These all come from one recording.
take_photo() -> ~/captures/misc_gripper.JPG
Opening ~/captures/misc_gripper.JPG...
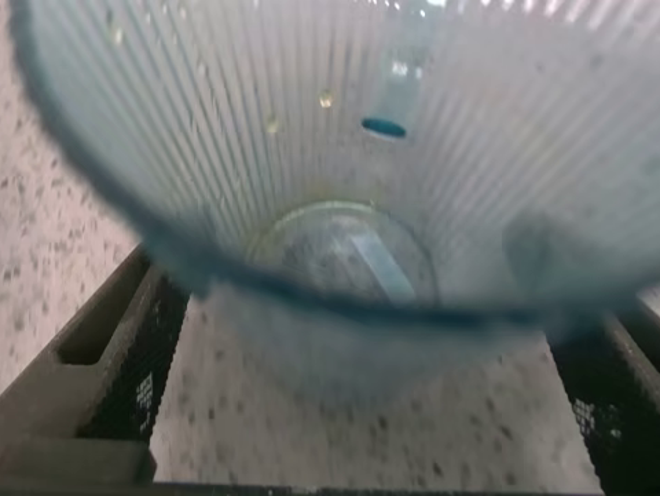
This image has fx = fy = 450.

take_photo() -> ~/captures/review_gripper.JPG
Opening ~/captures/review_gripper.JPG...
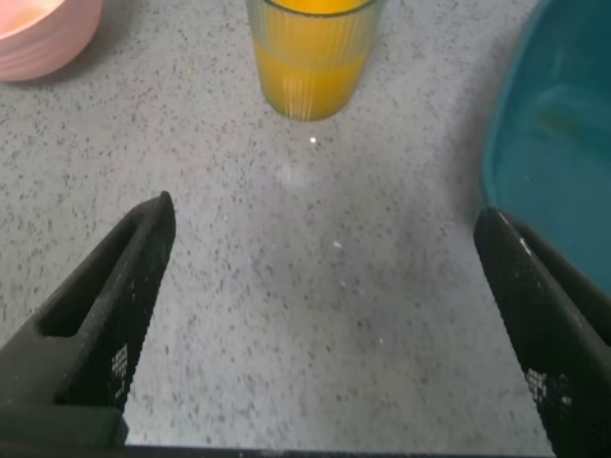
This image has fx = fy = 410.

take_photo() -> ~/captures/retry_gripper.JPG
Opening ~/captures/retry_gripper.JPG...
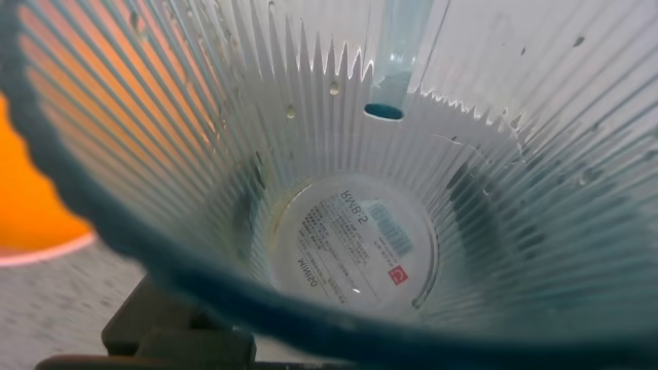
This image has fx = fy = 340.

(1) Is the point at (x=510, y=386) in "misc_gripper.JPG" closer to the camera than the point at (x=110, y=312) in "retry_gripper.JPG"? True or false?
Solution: true
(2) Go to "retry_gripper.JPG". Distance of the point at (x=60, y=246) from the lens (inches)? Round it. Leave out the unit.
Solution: 7
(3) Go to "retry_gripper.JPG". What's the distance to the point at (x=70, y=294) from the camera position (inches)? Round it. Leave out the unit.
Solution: 9
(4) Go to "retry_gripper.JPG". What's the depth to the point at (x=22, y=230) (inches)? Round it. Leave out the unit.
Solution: 7
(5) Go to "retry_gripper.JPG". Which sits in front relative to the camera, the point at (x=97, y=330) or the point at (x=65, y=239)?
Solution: point at (x=65, y=239)
